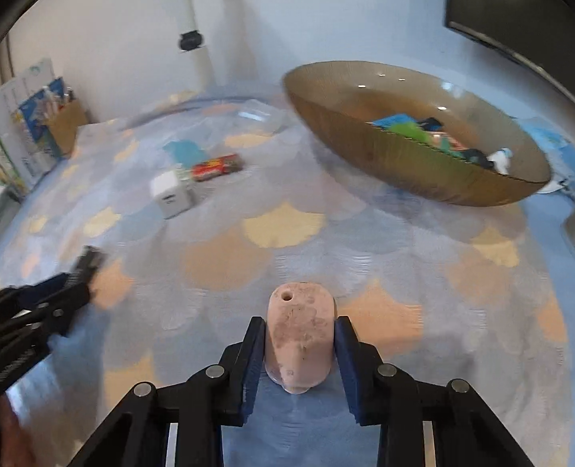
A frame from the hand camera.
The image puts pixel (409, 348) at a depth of 108mm.
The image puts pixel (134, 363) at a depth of 112mm.
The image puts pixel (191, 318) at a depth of 130mm.
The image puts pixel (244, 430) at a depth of 88mm.
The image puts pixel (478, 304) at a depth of 118mm.
